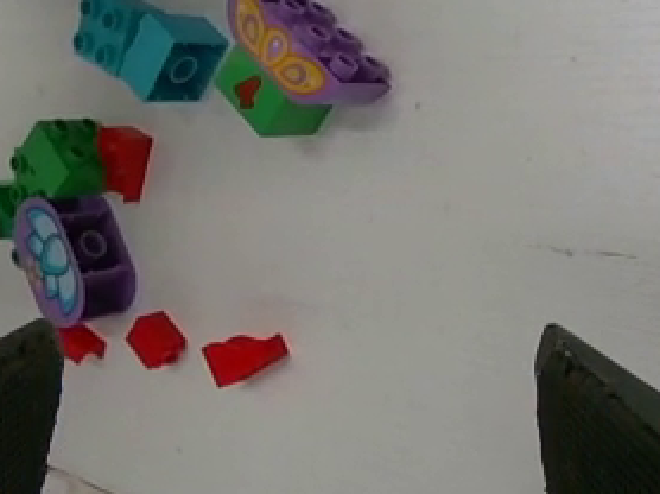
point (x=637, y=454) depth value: 9.7 centimeters
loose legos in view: True
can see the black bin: False
